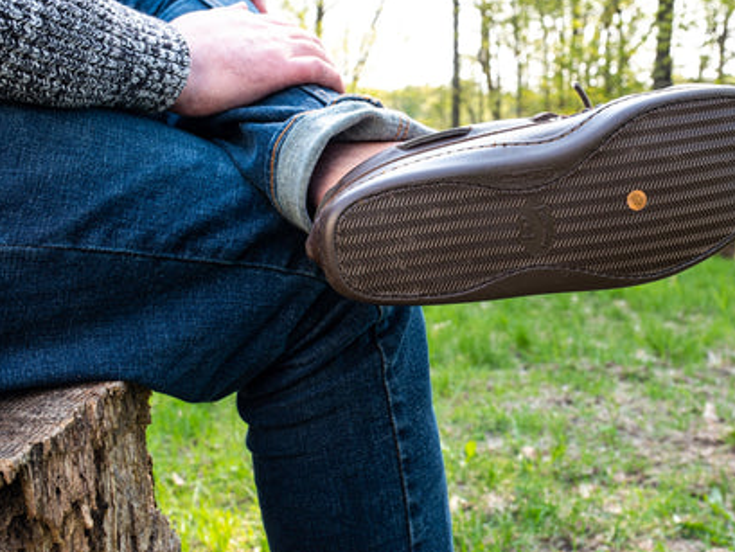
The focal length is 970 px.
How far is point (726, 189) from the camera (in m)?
0.607
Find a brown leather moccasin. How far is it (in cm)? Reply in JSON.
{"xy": [556, 200], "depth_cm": 57.8}
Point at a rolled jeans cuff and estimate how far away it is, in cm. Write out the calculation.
Location: (318, 137)
Edges: (270, 187), (383, 106)
Apparent span = √((383 - 270)² + (187 - 106)²) = 139 px
Physical span ≈ 8.3 cm
Depth = focal length × physical span / apparent span = 970 × 8.3 / 139 = 57.9 cm
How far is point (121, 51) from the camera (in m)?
0.565
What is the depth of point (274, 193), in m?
0.571
